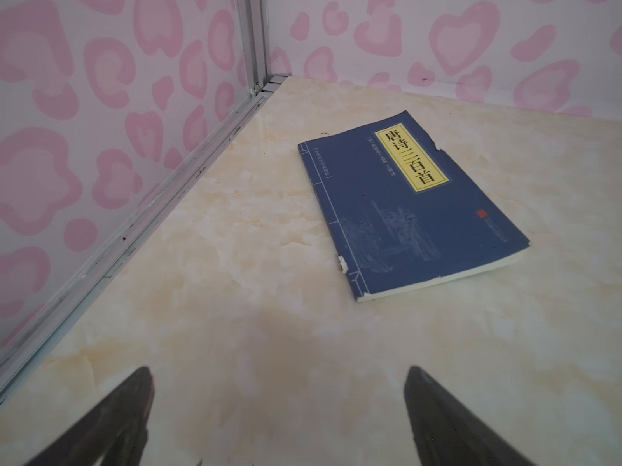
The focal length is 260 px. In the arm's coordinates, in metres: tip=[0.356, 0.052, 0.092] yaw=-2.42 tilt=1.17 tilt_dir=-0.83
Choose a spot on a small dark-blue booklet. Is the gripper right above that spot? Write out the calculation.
Small dark-blue booklet: at (419, 230)
Where the gripper would land: (283, 417)
Gap right in the picture ≈ 0.116 m
Gap up in the picture ≈ 0.118 m
Picture right, in the arm's axes = (cos(yaw), sin(yaw)) = (cos(-2.42), sin(-2.42)) = (-0.751, -0.661)
Picture up, in the arm's axes = (-sin(yaw), cos(yaw)) = (0.661, -0.751)
Move = gap right · picture right + gap up · picture up = 0.116 · (-0.751, -0.661) + 0.118 · (0.661, -0.751) = (-0.009, -0.165) m
Goal = tip + move = (0.356, 0.052) + (-0.009, -0.165) = (0.347, -0.113) m
Distance to move = √((-0.009)² + (-0.165)²) = 0.165 m
Lined up (within 0.02 m)? 0.165 ≥ 0.02, so no
